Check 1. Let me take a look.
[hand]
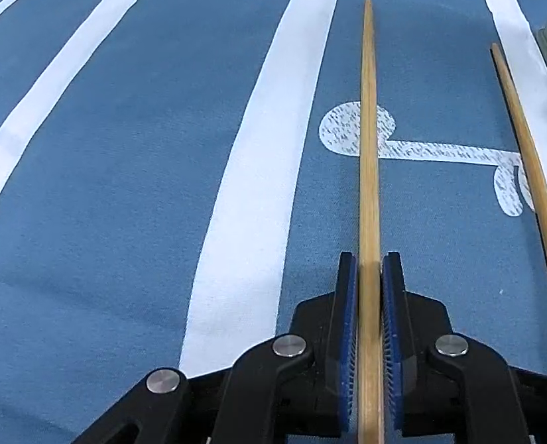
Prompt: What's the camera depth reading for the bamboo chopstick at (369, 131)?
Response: Roughly 162 millimetres

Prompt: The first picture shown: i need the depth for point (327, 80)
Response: Roughly 185 millimetres

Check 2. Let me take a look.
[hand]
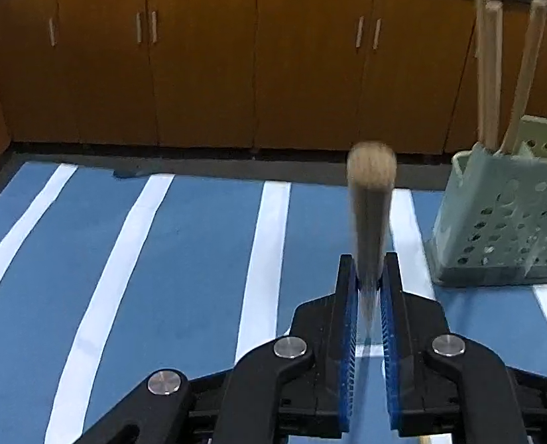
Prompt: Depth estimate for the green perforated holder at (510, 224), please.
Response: Roughly 287 millimetres

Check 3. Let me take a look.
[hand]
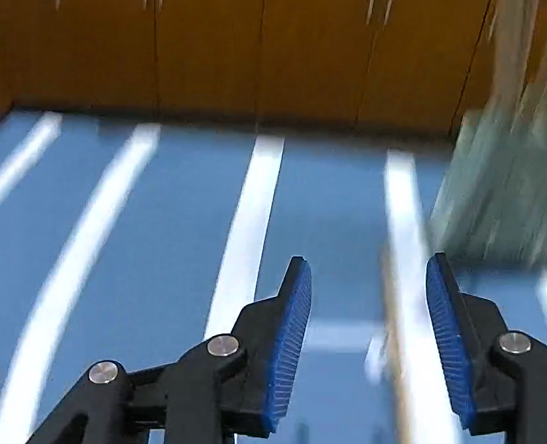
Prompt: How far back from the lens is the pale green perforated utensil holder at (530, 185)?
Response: Roughly 237 millimetres

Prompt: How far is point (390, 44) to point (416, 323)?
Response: Roughly 1234 millimetres

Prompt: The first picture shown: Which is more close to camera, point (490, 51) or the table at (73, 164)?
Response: The table at (73, 164)

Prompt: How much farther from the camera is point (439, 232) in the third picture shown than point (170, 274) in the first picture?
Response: 169 millimetres

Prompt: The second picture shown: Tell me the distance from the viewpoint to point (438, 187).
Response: Roughly 1489 millimetres

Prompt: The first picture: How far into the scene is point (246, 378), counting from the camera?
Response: Roughly 71 millimetres

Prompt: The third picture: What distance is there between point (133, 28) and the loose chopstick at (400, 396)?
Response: Roughly 1440 millimetres

